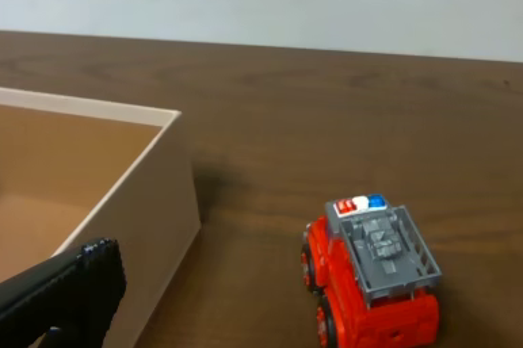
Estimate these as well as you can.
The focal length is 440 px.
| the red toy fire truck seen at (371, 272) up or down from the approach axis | Down |
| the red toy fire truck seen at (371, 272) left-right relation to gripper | Right |
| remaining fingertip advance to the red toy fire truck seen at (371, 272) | 97 mm |
